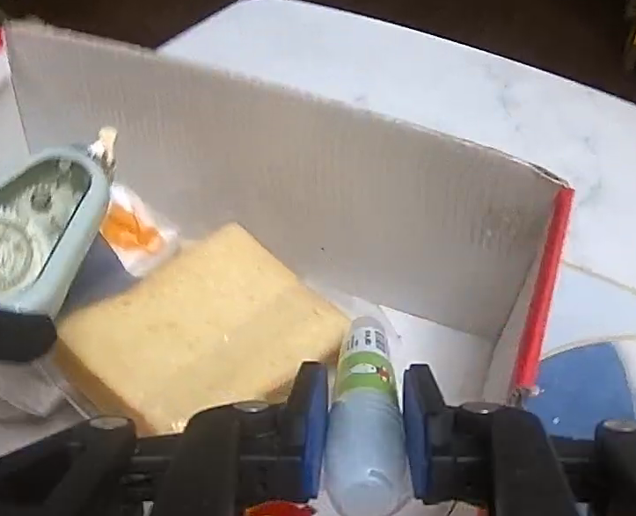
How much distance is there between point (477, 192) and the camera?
0.819ft

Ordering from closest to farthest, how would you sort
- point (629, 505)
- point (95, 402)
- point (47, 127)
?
point (629, 505) → point (95, 402) → point (47, 127)

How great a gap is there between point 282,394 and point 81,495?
0.541 feet

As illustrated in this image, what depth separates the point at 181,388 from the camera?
0.220 metres

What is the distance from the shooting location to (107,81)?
0.284 m

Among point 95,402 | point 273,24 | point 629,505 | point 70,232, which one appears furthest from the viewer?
point 273,24

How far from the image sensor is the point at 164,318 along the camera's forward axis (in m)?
0.240

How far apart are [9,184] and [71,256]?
1.40 inches

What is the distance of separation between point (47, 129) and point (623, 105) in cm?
39.2

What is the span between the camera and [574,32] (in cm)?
186.6

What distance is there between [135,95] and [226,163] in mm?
53

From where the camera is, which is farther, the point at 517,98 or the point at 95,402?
the point at 517,98

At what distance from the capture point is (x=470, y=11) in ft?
6.274

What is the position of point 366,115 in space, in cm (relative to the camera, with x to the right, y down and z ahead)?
(1.8, -5.5, 24.7)

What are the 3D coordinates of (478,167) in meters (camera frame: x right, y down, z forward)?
(0.060, -0.034, 0.241)

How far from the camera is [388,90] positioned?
431 millimetres

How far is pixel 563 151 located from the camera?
402mm

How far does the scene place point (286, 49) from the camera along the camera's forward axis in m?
0.459

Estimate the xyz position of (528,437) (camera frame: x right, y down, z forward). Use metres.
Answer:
(0.030, 0.026, 0.088)

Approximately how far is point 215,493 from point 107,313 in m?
0.175

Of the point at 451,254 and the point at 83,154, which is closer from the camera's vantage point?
the point at 83,154

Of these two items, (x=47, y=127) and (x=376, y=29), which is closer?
(x=47, y=127)

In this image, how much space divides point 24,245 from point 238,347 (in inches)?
3.47
